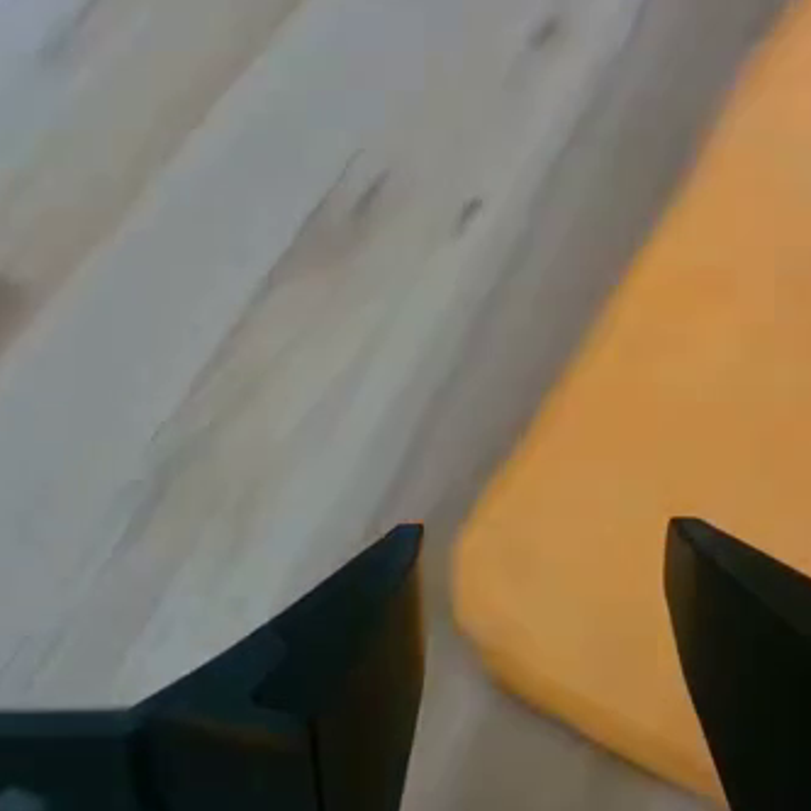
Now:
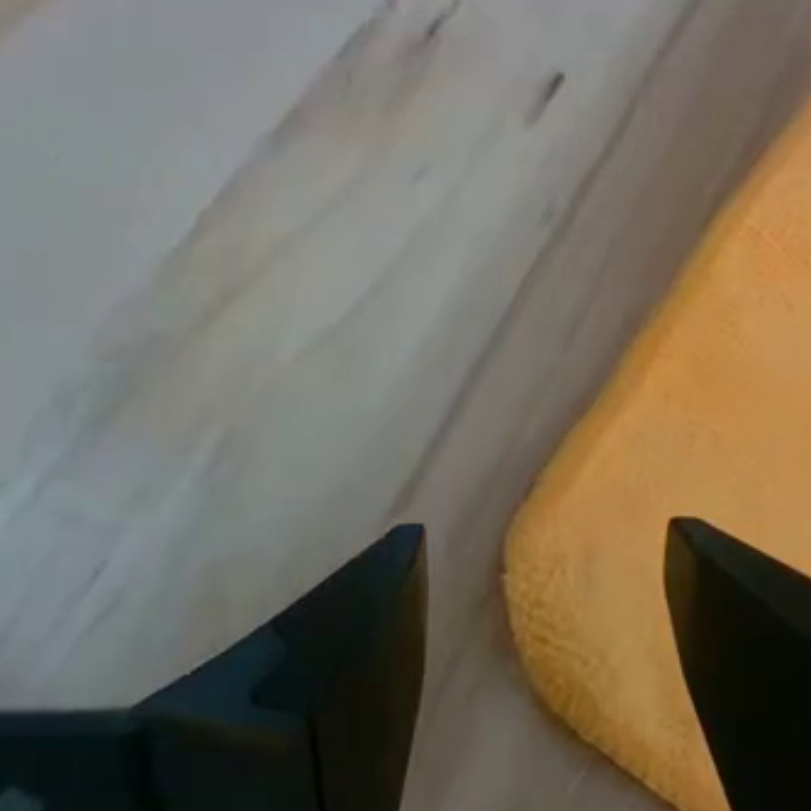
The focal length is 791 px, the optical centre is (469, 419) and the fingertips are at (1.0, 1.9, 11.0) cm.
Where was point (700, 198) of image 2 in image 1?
[607, 263]
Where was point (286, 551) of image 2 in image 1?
[283, 587]
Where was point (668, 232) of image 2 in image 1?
[580, 295]
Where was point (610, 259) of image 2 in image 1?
[531, 324]
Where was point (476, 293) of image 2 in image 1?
[421, 370]
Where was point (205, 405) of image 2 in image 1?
[220, 487]
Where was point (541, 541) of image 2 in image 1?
[483, 551]
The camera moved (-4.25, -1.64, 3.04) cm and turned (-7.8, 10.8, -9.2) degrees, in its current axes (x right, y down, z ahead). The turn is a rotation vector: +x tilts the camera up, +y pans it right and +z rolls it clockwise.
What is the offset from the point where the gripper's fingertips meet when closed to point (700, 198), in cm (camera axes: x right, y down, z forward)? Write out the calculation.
Same point in image 1: (607, 263)
Lens distortion: small
Corrected for the turn = (607, 263) rotated by (7.8, -10.8, 9.2) degrees = (491, 164)
Parallax in x = 491 - 700 = -209 px
Pixels from centre = 491 - 469 = 22 px
Depth = (focal length * move right - pixels from centre * move ahead) / parallax = (791 * (-4.25) - 22 * 3.04) / (-209) = (-3361.75 - 66.88) / (-209) = -3428.63 / (-209) = 16.4 cm
Right of the camera = (x - centre x) * depth / focal length = (700 - 469) * 16.4 / 791 = 4.8 cm
Down from the camera = (y - centre y) * depth / focal length = (198 - 419) * 16.4 / 791 = -4.6 cm
From the fingertips = (right, down, depth) - fingertips = (4.8, -4.6, 16.4) - (1.0, 1.9, 11.0) = (3.8, -6.5, 5.4) cm
Would the fingertips close on that exact spot? no
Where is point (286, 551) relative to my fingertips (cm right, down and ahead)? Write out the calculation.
Same point in image 1: (283, 587)
Lens distortion: small
Corrected for the turn = (283, 587) rotated by (7.8, -10.8, 9.2) degrees = (104, 439)
Parallax in x = 104 - 286 = -182 px
Pixels from centre = 104 - 469 = -365 px
Depth = (focal length * move right - pixels from centre * move ahead) / parallax = (791 * (-4.25) - (-365) * 3.04) / (-182) = (-3361.75 - (-1109.6)) / (-182) = -2252.15 / (-182) = 12.4 cm
Right of the camera = (x - centre x) * depth / focal length = (286 - 469) * 12.4 / 791 = -2.9 cm
Down from the camera = (y - centre y) * depth / focal length = (551 - 419) * 12.4 / 791 = 2.1 cm
From the fingertips = (right, down, depth) - fingertips = (-2.9, 2.1, 12.4) - (1.0, 1.9, 11.0) = (-3.9, 0.2, 1.4) cm
Would the fingertips close on that exact spot? maybe
